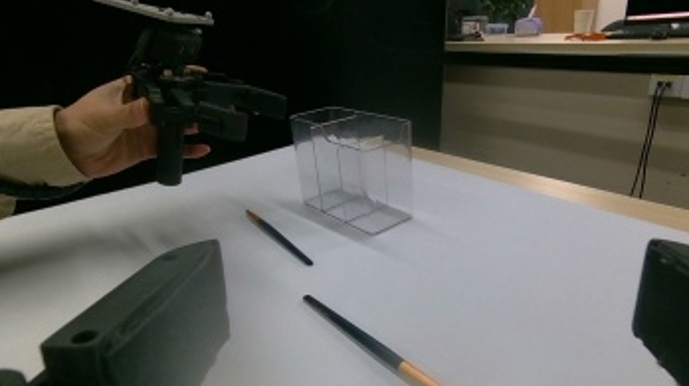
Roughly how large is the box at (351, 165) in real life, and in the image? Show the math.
True size: about 12.6 cm
Opposite edges: (351, 109), (351, 224)
Size in pixels = 224 - 109 = 115 px
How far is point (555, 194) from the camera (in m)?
0.516
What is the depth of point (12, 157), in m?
0.348
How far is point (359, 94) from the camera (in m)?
1.245
